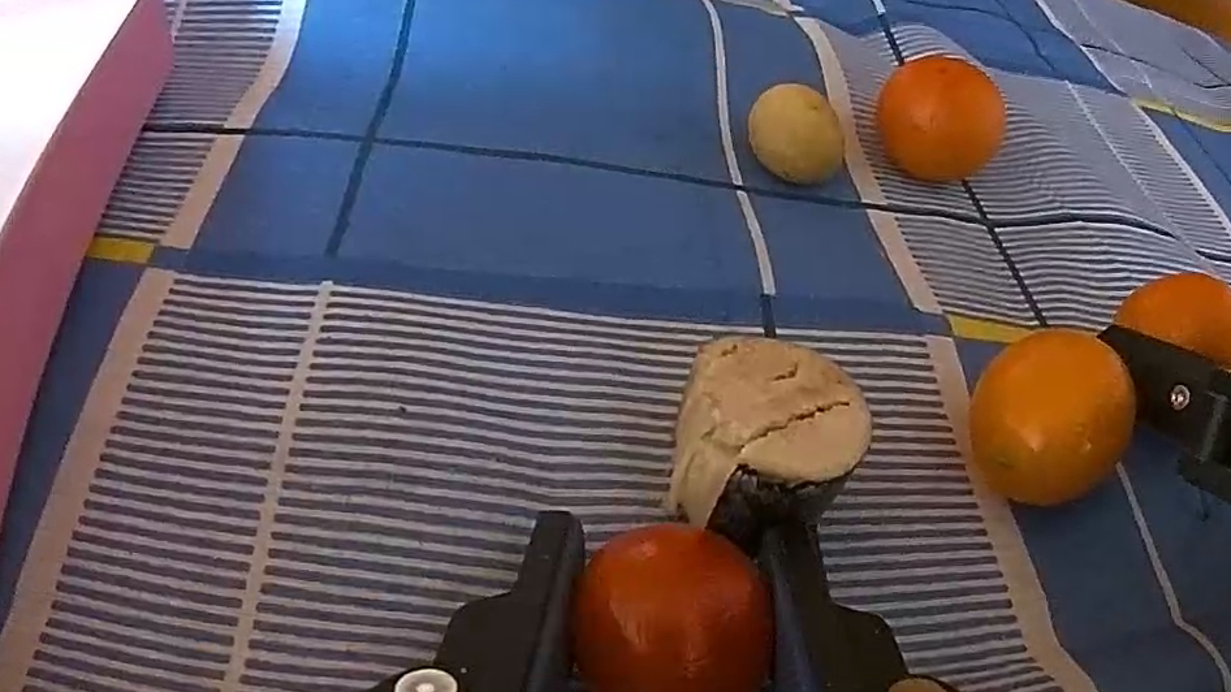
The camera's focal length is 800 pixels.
Query: Jaw opening for the small yellow fruit seen at [793, 126]?
Result: Probably around 2.6cm.
Query: Distance, the small yellow fruit seen at [793, 126] to the red tomato seen at [670, 608]?
Result: Roughly 14.2cm.
Query: How far is the red tomato seen at [670, 608] from me, looking through this camera?
Result: 9.8cm or so.
